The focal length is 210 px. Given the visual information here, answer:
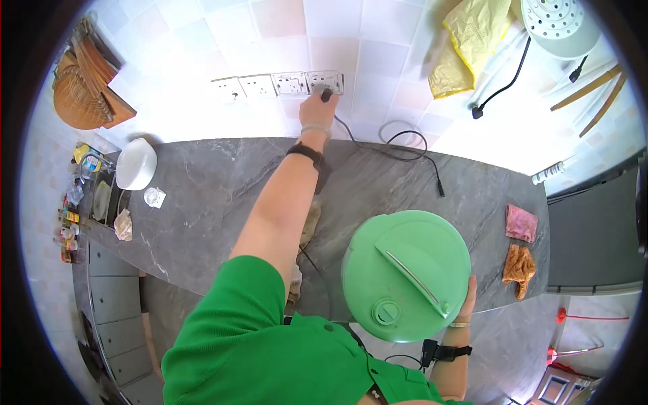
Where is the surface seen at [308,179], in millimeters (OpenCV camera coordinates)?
(-48, -43, 351)

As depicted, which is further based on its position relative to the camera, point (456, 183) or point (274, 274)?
point (456, 183)

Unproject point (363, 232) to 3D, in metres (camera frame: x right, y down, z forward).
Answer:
(0.049, 0.052, 0.389)

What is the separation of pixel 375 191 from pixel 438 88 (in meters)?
0.392

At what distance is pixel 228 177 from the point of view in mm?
678

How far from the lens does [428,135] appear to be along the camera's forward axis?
609 mm

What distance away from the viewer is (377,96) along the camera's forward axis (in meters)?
0.471

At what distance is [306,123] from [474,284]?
503 millimetres

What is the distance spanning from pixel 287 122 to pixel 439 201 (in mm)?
583

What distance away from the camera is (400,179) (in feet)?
2.244

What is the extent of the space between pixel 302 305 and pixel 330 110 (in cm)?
54.4

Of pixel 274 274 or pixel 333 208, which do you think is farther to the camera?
pixel 333 208

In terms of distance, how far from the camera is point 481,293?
0.600 m

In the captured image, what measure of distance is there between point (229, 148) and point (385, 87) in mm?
607

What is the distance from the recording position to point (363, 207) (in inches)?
25.95

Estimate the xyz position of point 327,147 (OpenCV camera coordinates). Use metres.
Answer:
(-0.033, -0.193, 0.677)

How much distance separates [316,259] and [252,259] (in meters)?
0.421

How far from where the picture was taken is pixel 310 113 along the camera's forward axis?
0.404 metres

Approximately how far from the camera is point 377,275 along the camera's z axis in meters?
0.358

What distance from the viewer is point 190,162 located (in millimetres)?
699
